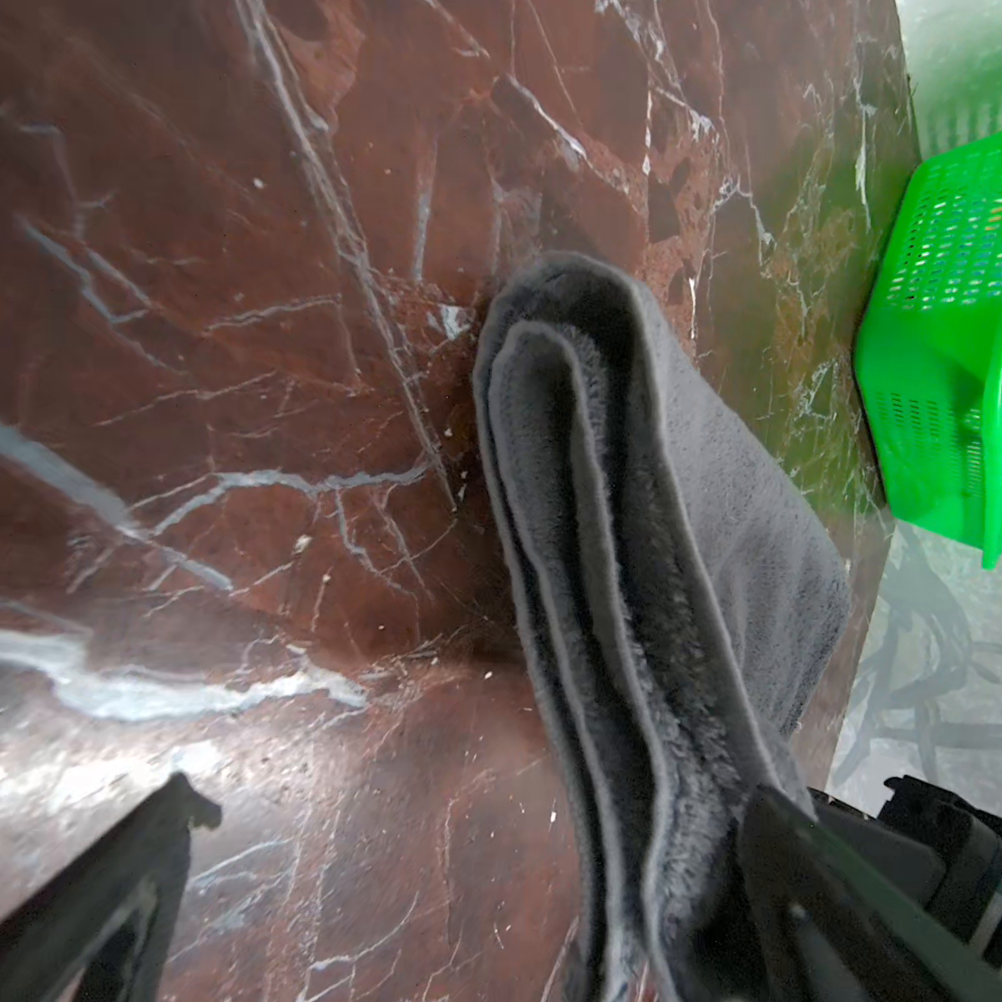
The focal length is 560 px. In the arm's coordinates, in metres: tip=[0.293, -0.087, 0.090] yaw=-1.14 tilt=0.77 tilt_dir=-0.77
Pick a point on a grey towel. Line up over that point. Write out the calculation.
Grey towel: pixel (720, 645)
Where the gripper would land: (256, 652)
Error right in the image ≈ 0.079 m
Error up in the image ≈ 0.008 m
Image right, in the arm's axes = (cos(yaw), sin(yaw)) = (cos(-1.14), sin(-1.14)) = (0.418, -0.909)
Image up, in the arm's axes = (-sin(yaw), cos(yaw)) = (0.909, 0.418)
Move = error right × image right + error up × image up = 0.079 × (0.418, -0.909) + 0.008 × (0.909, 0.418) = (0.040, -0.068) m
Goal = tip + move = (0.293, -0.087) + (0.040, -0.068) = (0.333, -0.155) m
Length of the move = √(0.040² + (-0.068)²) = 0.079 m
Lined up before moving (within 0.02 m)? 0.079 ≥ 0.02, so no
